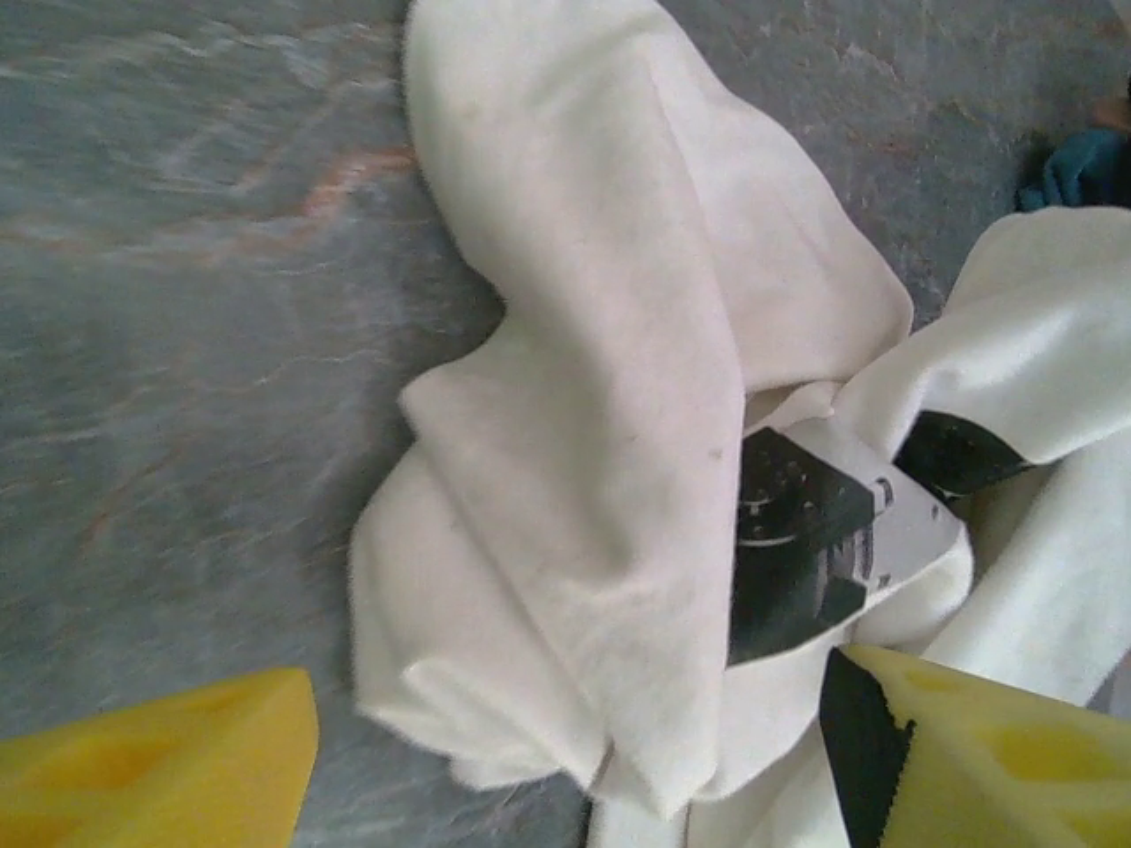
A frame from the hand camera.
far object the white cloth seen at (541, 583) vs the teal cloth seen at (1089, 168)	teal cloth
